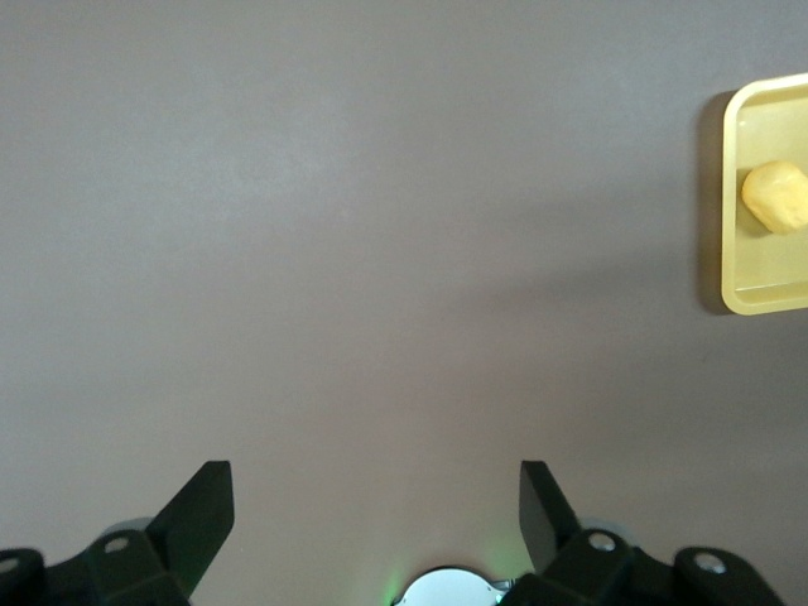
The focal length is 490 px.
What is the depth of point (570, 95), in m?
0.548
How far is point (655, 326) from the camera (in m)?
0.606
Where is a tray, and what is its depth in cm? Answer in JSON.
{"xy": [740, 293], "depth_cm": 58.8}
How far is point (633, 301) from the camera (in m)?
0.600
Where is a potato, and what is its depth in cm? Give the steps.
Pixel: (775, 196)
Endpoints: (774, 160), (774, 232)
Apparent size = 232 - 160 = 72 px
Actual size: about 7.9 cm
Distance = focal length * actual size / apparent size = 490 * 7.9 / 72 = 53.8 cm
